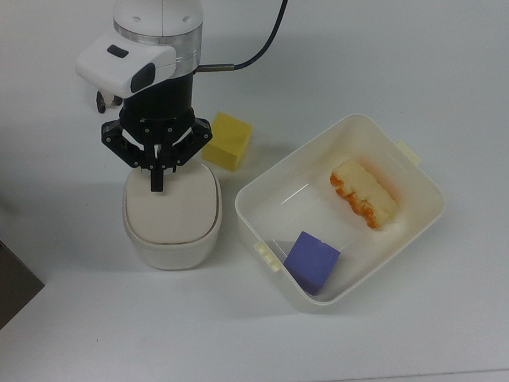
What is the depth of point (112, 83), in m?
0.500
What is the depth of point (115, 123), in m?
0.623
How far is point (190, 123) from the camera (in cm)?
62.3
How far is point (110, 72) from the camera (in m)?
0.502
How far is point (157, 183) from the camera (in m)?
0.685
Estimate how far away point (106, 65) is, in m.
0.506
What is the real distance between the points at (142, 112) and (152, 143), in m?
0.059
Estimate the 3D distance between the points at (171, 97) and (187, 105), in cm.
3.2
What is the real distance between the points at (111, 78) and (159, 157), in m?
0.168
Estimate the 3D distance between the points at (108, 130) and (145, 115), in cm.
6.4
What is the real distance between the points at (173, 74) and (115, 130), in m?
0.118
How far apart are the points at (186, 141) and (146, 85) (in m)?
0.143
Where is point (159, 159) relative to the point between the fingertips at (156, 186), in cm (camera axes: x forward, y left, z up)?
-4.3, -0.9, 3.4
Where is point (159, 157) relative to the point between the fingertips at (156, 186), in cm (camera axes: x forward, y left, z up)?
-4.5, -0.9, 3.6
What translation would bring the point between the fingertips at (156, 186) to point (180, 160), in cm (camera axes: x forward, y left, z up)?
-3.8, -3.2, 3.2
